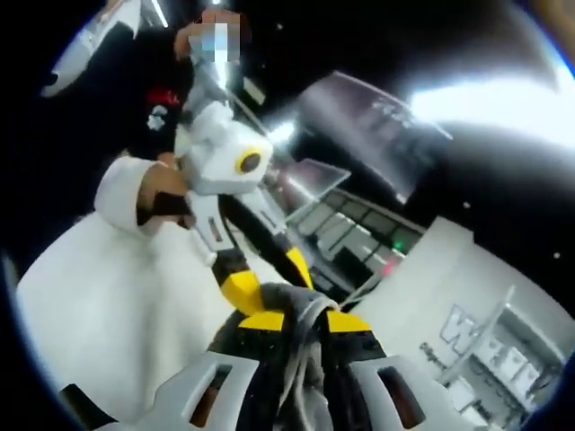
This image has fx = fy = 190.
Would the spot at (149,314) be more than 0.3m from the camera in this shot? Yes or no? No
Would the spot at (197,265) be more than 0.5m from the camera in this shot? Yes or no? No
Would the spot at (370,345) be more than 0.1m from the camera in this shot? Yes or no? No
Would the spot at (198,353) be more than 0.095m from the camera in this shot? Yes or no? Yes
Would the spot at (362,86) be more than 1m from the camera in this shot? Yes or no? No
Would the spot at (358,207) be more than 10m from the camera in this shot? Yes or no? No
